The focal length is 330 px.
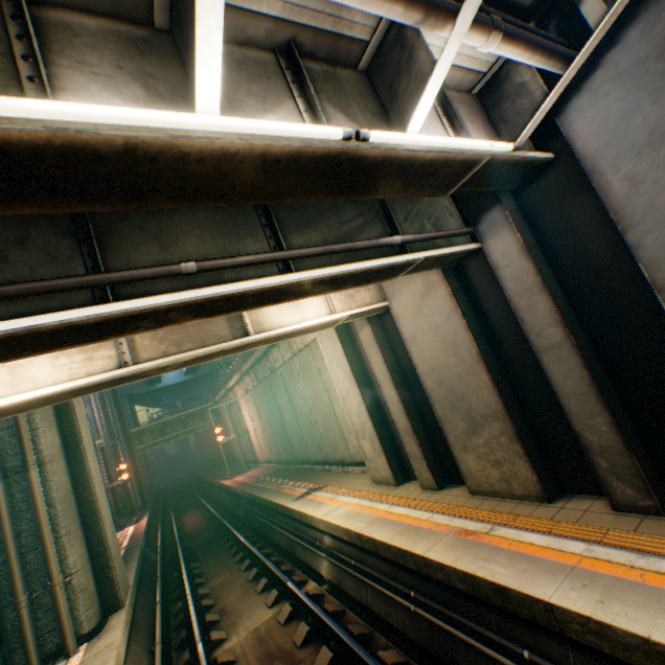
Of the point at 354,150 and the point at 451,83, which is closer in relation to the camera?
the point at 354,150

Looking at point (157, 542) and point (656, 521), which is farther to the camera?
point (157, 542)

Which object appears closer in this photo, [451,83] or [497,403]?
[451,83]

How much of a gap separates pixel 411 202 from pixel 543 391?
12.0 feet

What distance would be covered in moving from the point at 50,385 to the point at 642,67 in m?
7.66

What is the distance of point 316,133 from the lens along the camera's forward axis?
2.43 m

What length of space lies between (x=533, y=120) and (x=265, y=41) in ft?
9.83

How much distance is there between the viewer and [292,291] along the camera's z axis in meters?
3.99

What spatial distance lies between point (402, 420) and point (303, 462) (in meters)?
9.98

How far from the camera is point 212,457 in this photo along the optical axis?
44534 millimetres

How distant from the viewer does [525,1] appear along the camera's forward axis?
3621 millimetres

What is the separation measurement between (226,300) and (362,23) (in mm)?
2805

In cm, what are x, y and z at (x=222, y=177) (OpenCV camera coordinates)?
(-81, -114, 247)

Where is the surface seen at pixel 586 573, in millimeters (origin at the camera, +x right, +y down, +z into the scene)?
(2795, 2656, 3686)

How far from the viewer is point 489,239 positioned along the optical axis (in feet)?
16.5

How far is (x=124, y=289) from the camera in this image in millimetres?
3079

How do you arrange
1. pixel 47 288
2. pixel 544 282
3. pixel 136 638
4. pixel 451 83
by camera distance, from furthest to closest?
1. pixel 136 638
2. pixel 544 282
3. pixel 451 83
4. pixel 47 288

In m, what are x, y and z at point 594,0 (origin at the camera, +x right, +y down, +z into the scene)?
(2.51, -3.18, 3.21)

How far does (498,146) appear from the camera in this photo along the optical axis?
11.8ft

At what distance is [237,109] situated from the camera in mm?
2510

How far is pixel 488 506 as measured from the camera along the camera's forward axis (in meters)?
5.86

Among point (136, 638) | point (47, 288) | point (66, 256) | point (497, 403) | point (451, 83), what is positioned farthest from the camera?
point (136, 638)

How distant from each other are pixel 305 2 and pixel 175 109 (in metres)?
1.42
